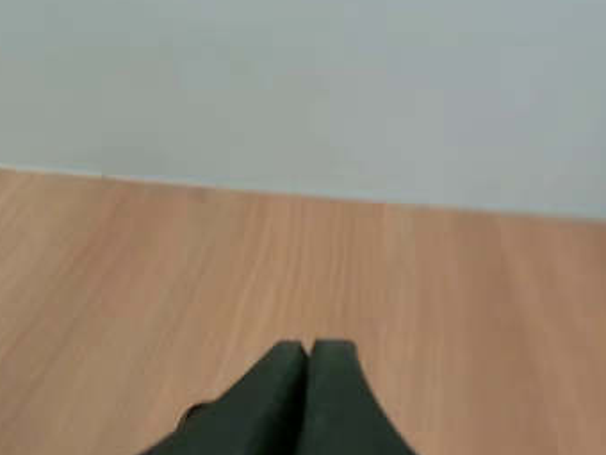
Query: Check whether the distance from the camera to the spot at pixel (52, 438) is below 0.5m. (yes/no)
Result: Yes
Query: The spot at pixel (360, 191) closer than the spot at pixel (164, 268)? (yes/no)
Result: No
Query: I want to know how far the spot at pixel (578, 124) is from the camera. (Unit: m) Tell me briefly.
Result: The spot at pixel (578, 124) is at a depth of 0.456m.
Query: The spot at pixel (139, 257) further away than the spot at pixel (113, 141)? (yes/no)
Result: No
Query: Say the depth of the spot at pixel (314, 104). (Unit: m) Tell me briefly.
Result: The depth of the spot at pixel (314, 104) is 0.468m.
